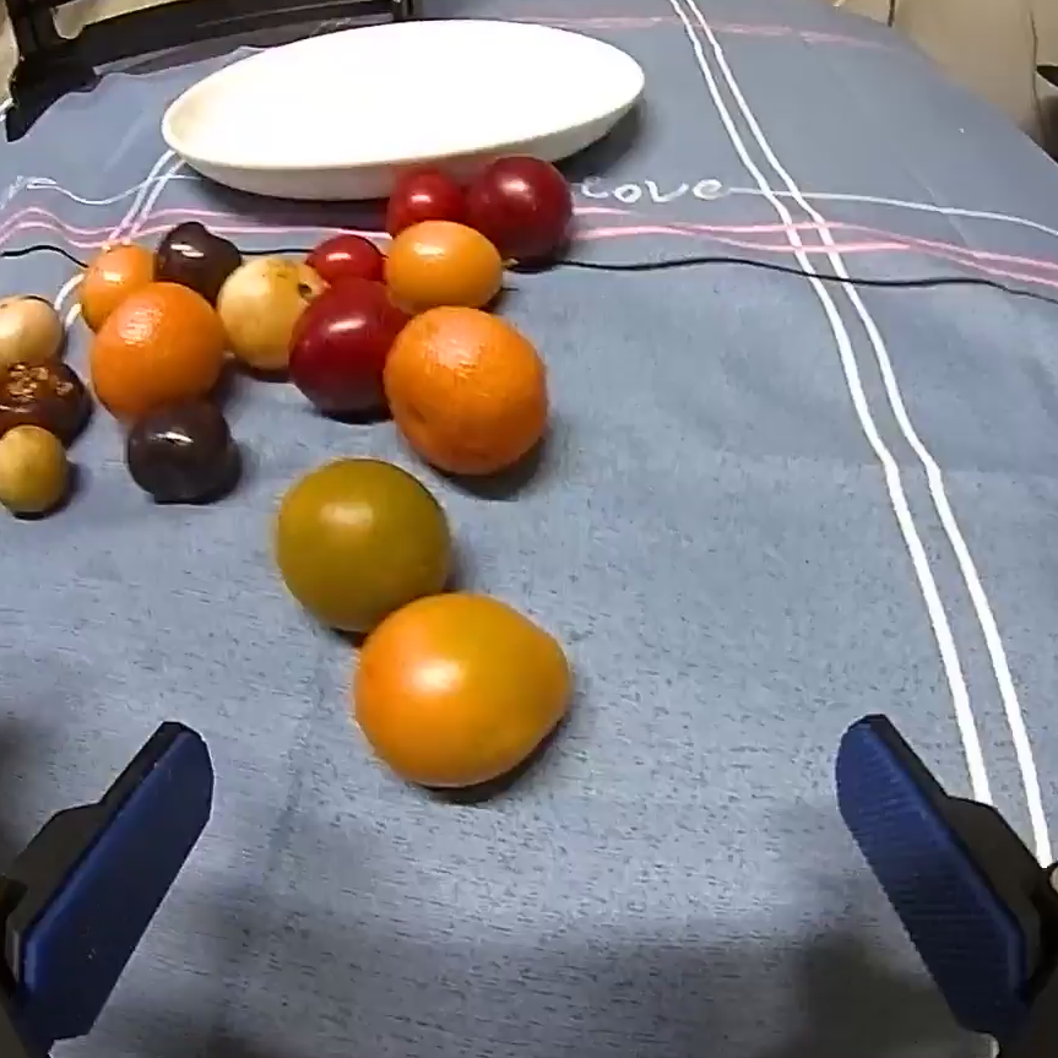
From this camera angle, which side of the dark fruit near [185, 455] should you avoid searching to find the small orange fruit near [465, 383]: right or left?
Answer: Left
If one arm comes in from the left edge of the photo and another from the right, which arm is nearer to the yellow-green fruit near [363, 537], left or right?
Answer: Left
From this camera angle, which side of the dark fruit near [185, 455] should you avoid searching to find the small orange fruit near [465, 383]: right or left?
Answer: Left
